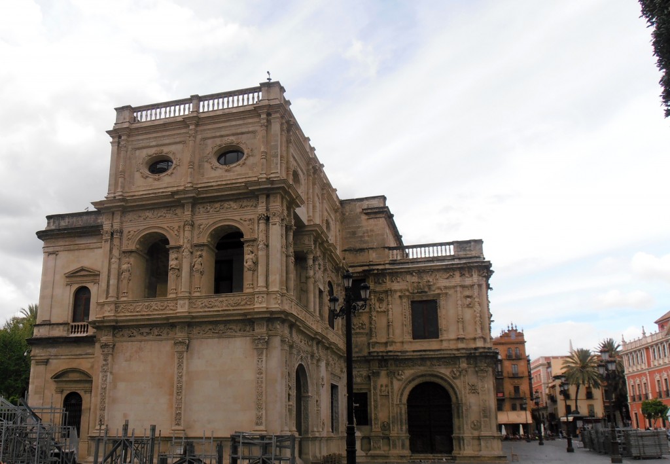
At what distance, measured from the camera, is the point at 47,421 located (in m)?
27.0

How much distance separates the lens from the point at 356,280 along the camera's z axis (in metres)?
35.6

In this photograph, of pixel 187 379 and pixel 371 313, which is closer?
pixel 187 379

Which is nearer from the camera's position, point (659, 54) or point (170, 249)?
point (659, 54)

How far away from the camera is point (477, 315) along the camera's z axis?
3353 centimetres

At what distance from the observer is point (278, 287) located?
22812 millimetres

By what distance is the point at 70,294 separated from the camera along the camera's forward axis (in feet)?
94.5

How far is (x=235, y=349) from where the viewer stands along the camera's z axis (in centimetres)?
2273

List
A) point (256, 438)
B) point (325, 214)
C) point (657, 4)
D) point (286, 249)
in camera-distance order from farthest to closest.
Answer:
point (325, 214) > point (286, 249) > point (256, 438) > point (657, 4)

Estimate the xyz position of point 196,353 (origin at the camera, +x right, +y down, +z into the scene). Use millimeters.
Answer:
(-5053, 4420, 23094)

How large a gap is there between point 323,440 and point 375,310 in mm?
10065

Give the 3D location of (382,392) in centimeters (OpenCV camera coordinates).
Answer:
(253, 855, 3372)

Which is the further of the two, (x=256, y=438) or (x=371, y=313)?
(x=371, y=313)

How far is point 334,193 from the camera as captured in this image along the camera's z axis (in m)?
35.2

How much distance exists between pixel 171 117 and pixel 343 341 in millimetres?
14370

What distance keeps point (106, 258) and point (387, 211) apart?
1727 cm

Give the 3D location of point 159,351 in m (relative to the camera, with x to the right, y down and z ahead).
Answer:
(-6.50, 4.42, 23.47)

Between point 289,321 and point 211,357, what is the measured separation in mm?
3116

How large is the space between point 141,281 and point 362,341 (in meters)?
13.6

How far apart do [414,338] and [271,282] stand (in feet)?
45.6

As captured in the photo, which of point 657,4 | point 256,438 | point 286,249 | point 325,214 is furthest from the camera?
point 325,214

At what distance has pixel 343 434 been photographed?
1200 inches

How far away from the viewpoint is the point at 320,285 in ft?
95.2
